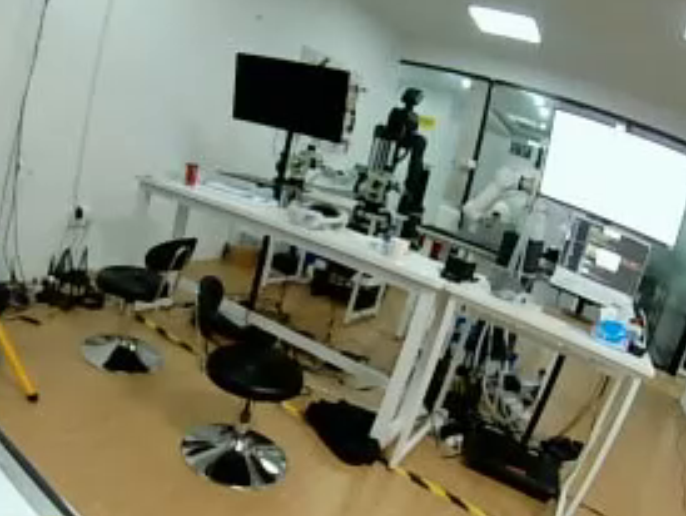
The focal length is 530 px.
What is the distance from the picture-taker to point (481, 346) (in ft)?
9.571

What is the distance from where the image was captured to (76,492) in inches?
50.77

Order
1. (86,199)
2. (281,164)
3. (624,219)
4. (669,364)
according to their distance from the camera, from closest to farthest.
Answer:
(624,219), (86,199), (281,164), (669,364)

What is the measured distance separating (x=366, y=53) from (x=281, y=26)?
4.840 feet

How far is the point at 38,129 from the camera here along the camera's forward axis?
2361 millimetres

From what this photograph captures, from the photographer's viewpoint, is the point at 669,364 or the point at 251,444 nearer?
the point at 251,444

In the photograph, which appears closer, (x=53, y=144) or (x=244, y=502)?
(x=244, y=502)

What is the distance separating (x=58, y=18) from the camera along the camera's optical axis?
89.57 inches

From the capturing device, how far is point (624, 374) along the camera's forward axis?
58.87 inches

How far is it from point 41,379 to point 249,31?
290.1 centimetres

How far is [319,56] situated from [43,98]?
2.715 m

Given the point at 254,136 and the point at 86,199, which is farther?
the point at 254,136

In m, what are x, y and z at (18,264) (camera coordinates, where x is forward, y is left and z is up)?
(2.433, 1.711, -0.006)

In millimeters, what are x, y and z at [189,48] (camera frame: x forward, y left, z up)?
(3166, 939, 1389)

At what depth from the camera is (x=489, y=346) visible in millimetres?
2927

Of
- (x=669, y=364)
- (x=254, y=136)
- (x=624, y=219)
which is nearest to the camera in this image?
(x=624, y=219)

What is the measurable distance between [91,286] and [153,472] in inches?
60.12

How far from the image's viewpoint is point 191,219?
12.356 feet

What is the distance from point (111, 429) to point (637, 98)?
5502mm

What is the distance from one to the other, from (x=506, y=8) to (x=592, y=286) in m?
3.115

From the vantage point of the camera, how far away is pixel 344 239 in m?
2.140

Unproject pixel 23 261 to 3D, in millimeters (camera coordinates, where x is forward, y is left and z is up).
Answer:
(2455, 1691, 7)

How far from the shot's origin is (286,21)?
3979mm
